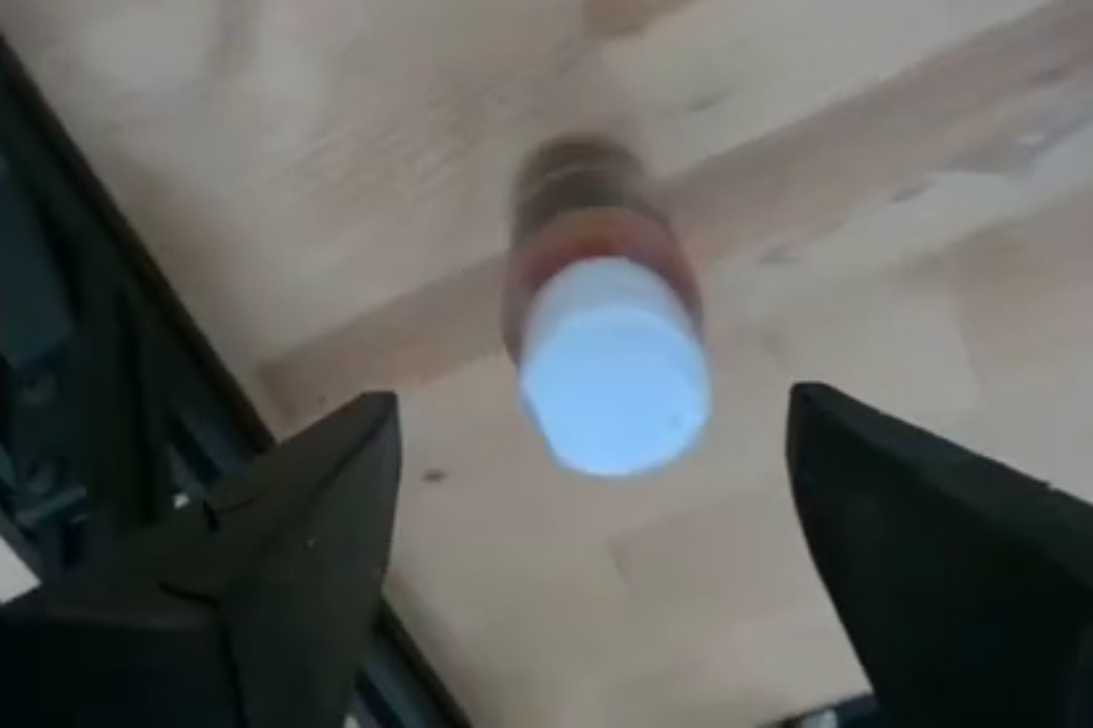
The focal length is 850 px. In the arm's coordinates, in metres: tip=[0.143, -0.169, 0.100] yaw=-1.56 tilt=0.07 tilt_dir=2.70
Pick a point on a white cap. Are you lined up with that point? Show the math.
White cap: at (616, 392)
Going straight down, the gripper lands at: (585, 370)
Error right in the picture ≈ 0.005 m
Error up in the picture ≈ -0.004 m
Picture right, in the arm's axes = (cos(yaw), sin(yaw)) = (cos(-1.56), sin(-1.56)) = (0.011, -1.000)
Picture up, in the arm's axes = (-sin(yaw), cos(yaw)) = (1.000, 0.011)
Move = error right × picture right + error up × picture up = 0.005 × (0.011, -1.000) + (-0.004) × (1.000, 0.011) = (-0.004, -0.005) m
Goal = tip + move = (0.143, -0.169) + (-0.004, -0.005) = (0.139, -0.174) m
Distance to move = √((-0.004)² + (-0.005)²) = 0.006 m
Lined up (within 0.02 m)? 0.006 < 0.02, so yes
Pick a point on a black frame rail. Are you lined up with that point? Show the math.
Black frame rail: at (76, 410)
Going straight down, the gripper lands at: (585, 370)
Error right in the picture ≈ -0.100 m
Error up in the picture ≈ -0.034 m
Picture right, in the arm's axes = (cos(yaw), sin(yaw)) = (cos(-1.56), sin(-1.56)) = (0.011, -1.000)
Picture up, in the arm's axes = (-sin(yaw), cos(yaw)) = (1.000, 0.011)
Move = error right × picture right + error up × picture up = -0.100 × (0.011, -1.000) + (-0.034) × (1.000, 0.011) = (-0.035, 0.100) m
Goal = tip + move = (0.143, -0.169) + (-0.035, 0.100) = (0.108, -0.069) m
Distance to move = √((-0.035)² + 0.100²) = 0.106 m
Lined up (within 0.02 m)? 0.106 ≥ 0.02, so no
